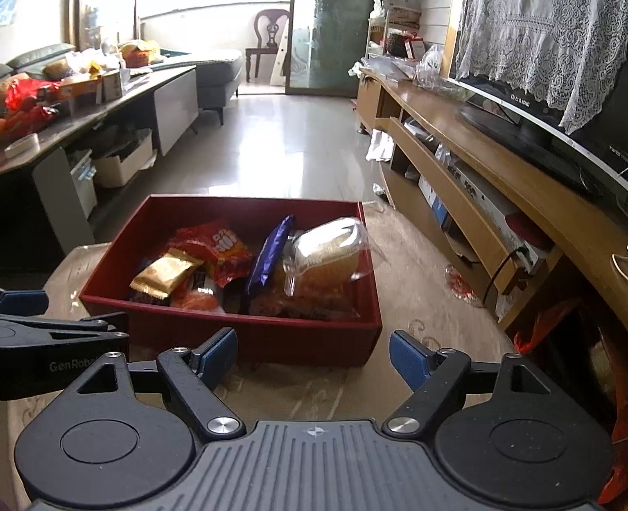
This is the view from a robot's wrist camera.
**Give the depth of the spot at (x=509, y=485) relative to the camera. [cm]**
3.3

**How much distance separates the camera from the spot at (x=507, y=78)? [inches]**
21.4

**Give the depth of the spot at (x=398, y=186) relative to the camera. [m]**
0.853

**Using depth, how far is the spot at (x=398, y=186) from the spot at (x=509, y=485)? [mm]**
881

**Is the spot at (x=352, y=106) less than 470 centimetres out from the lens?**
Yes

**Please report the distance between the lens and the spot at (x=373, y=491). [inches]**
1.5

